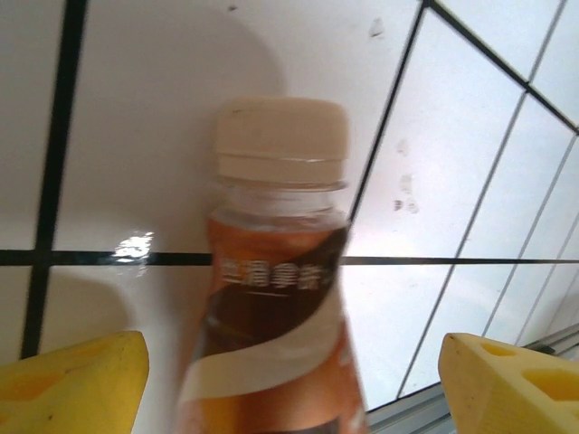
### Now determine: the spot at (551,364) or the spot at (204,237), which is farther from the camera?
(A) the spot at (551,364) (B) the spot at (204,237)
(B)

### Range to the spot at (214,56)?
(A) 0.061m (B) 0.089m
(B)

### Does the spot at (205,105) lie farther from the camera than the spot at (517,191)?
(A) No (B) Yes
(A)

### How far is the spot at (40,166) from where the picture was taken?
(A) 0.035m (B) 0.076m
(B)

### please estimate depth for the spot at (165,272)
(A) 0.103m (B) 0.151m
(A)

